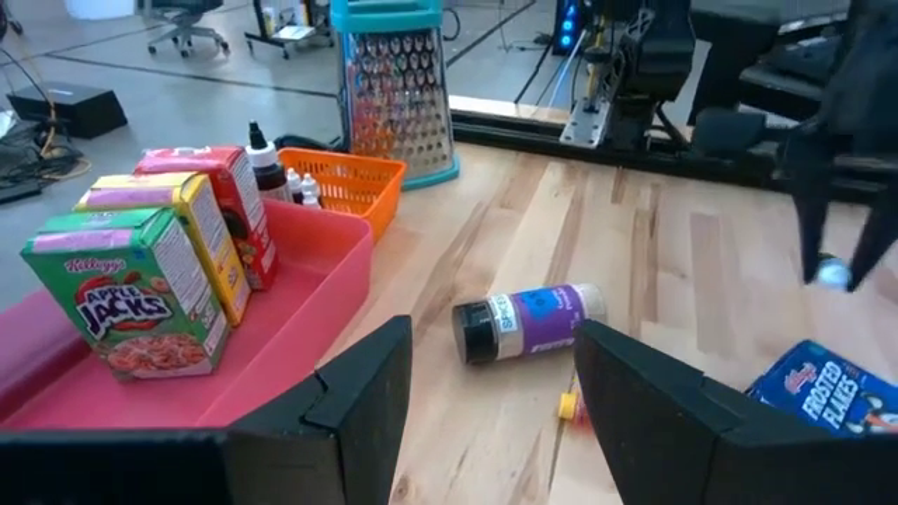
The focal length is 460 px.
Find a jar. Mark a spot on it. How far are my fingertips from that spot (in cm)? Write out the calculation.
Where the fingertips would meet: pixel (495, 336), depth ≈ 11.0 cm
Jar: pixel (526, 321), depth ≈ 32.5 cm
Forward = object depth − fingertip depth = 32.5 − 11.0 = 21.5 cm
Right of the fingertips ≈ 4.3 cm
Down from the fingertips ≈ 2.8 cm
Straight-line distance = √(forward² + right² + down²) = √(21.5² + 4.3² + 2.8²) = 22.1 cm
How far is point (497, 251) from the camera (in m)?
0.456
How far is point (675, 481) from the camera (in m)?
0.067
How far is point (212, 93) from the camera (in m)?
3.192
